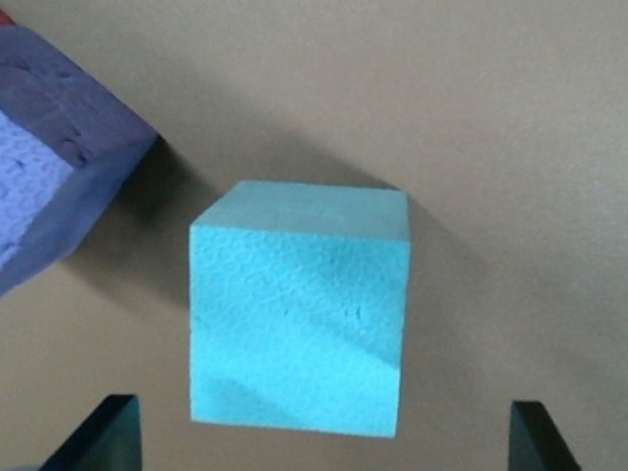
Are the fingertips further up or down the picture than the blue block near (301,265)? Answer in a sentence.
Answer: In the picture, the fingertips appear further down.
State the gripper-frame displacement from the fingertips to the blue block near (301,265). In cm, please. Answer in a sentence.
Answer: The move that takes the tool tip to the blue block near (301,265), in its own frame, is 0.7cm to the left, 4.3cm up and 0.8cm forward.
